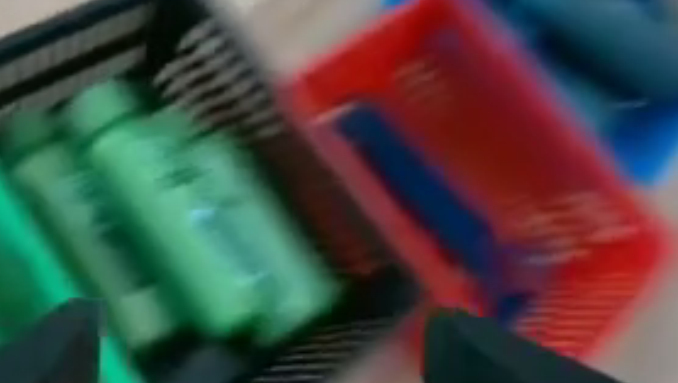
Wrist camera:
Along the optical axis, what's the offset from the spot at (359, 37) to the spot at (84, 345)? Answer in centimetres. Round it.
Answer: -26 centimetres
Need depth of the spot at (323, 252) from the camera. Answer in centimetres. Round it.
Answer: 32 centimetres
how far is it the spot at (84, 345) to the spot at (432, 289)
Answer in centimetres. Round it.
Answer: 23 centimetres
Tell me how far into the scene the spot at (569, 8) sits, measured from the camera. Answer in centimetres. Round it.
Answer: 39 centimetres
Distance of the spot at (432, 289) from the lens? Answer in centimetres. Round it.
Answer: 31 centimetres
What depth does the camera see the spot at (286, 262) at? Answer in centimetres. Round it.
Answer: 30 centimetres
